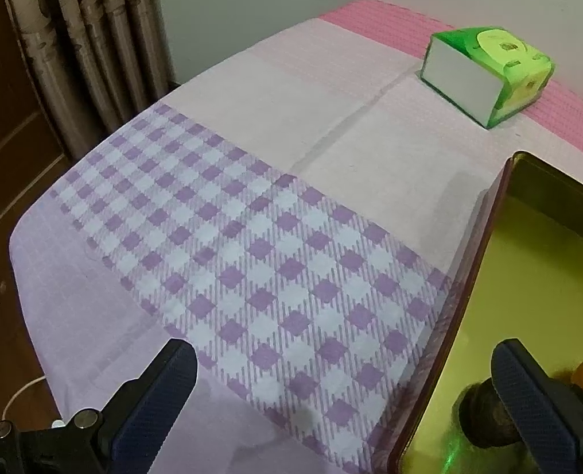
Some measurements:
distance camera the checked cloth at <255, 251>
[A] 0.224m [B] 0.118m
[A]

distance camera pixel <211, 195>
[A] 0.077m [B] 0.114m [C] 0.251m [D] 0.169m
[C]

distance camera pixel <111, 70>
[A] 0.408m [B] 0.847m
[B]

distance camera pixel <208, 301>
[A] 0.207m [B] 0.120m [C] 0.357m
[A]

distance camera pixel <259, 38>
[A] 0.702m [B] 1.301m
[A]

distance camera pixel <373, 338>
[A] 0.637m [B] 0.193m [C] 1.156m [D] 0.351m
[B]

